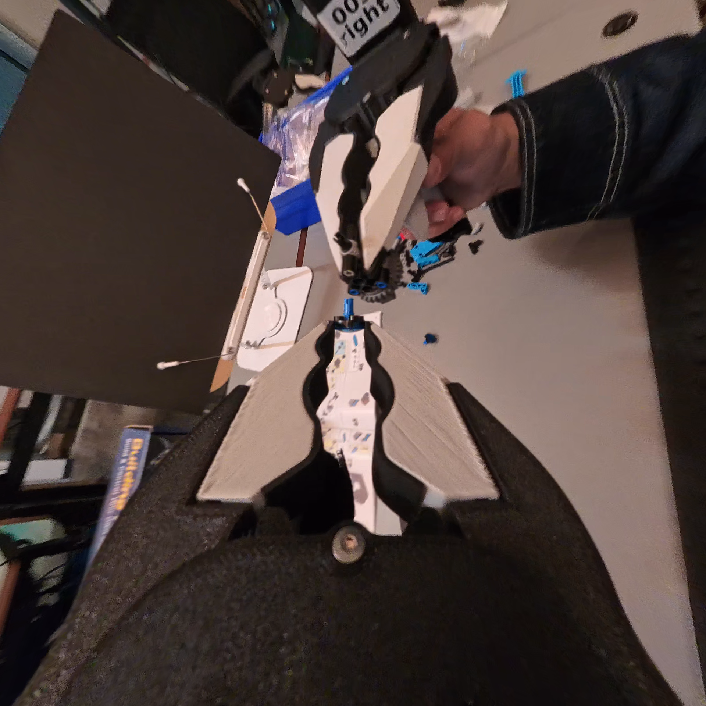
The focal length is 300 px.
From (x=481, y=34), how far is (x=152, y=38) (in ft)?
3.789

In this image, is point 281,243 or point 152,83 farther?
point 281,243

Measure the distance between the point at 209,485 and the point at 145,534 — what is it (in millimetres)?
13

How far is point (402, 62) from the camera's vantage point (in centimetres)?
15.8

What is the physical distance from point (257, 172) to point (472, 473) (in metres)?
0.546

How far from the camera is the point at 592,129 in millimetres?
203

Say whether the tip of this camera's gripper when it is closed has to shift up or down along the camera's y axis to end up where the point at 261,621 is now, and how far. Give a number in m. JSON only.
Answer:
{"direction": "down", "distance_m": 0.053}

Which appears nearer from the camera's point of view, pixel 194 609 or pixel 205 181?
pixel 194 609

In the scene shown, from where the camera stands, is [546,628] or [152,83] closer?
[546,628]

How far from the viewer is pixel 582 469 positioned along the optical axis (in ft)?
0.956

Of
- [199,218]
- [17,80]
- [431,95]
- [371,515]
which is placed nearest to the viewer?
[431,95]

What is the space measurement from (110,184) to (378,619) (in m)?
0.523

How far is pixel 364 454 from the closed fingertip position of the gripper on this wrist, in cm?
30.4

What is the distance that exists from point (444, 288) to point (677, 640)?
1.287ft

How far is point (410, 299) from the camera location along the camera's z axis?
44.9 cm

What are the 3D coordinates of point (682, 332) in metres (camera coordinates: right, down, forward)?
(0.291, -0.018, 0.262)

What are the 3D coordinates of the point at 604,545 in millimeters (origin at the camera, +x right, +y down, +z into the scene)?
(229, 176, 270)

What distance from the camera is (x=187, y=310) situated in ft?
1.389

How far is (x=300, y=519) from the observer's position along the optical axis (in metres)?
0.399

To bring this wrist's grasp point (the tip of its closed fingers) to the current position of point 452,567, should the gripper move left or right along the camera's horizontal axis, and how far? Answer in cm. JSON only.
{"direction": "right", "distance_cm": 1.6}

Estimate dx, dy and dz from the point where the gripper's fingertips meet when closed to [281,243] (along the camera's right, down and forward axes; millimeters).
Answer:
(-164, -235, 524)

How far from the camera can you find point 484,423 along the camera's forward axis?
0.081 m

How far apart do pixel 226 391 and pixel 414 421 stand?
65.8 cm

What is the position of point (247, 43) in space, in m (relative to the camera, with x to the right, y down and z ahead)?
(-0.434, -1.270, 1.216)

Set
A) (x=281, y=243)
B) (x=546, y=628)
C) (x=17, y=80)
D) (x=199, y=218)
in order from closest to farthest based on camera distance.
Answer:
(x=546, y=628) < (x=199, y=218) < (x=281, y=243) < (x=17, y=80)

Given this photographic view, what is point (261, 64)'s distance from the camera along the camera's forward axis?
3.011 feet

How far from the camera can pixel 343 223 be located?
0.146 metres
